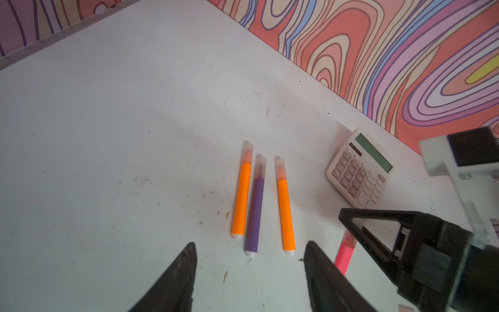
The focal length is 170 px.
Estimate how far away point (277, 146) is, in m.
0.318
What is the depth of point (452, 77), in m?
0.421
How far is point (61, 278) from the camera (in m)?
0.153
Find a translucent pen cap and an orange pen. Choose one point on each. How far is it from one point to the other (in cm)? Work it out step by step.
Translucent pen cap: at (279, 160), depth ≈ 30.1 cm
Orange pen: at (286, 223), depth ≈ 24.8 cm
Difference in the image plane ≈ 8.1 cm
Depth difference = 30.1 - 24.8 = 5.3 cm
Total distance = √(difference in the image plane² + depth difference²) = √(8.1² + 5.3²) = 9.7 cm
